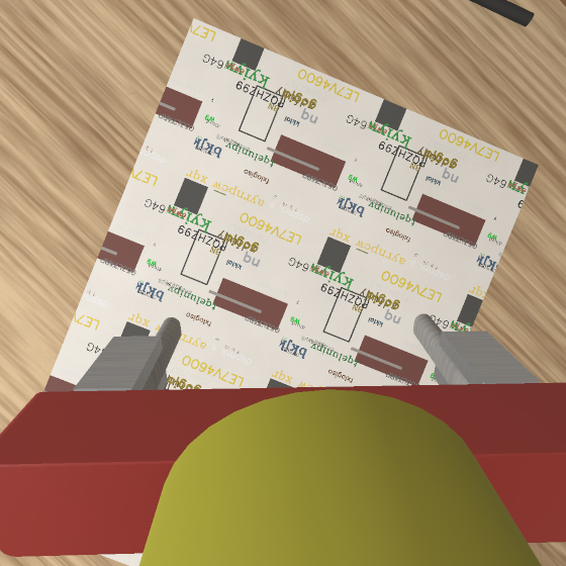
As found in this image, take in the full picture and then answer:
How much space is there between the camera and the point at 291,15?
206mm

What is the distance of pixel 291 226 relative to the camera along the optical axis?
0.208 meters

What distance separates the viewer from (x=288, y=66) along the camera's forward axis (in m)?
0.206

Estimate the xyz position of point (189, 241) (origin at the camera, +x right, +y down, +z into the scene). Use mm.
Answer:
(-52, -23, 207)

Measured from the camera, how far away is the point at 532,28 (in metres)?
0.209

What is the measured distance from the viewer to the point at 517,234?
0.694 ft

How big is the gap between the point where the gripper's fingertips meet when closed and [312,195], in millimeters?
80

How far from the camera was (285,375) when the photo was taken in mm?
209

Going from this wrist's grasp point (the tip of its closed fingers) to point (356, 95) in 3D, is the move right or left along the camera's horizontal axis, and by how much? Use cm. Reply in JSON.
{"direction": "right", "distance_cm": 3.4}

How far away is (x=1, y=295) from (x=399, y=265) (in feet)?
0.729

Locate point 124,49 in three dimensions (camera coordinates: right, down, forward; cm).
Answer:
(-8.7, -12.9, 20.4)

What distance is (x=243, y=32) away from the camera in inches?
8.09

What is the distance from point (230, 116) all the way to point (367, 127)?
0.251 ft

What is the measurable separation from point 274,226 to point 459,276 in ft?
0.356

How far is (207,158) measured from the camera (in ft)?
0.676

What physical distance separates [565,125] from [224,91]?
7.63 inches

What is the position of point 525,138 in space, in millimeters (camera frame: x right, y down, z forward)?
(137, -82, 211)

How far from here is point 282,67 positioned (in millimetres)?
206

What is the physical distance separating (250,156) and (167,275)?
81 mm

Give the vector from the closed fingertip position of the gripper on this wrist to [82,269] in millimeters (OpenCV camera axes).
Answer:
(-118, -27, 39)

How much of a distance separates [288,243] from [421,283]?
0.259 ft
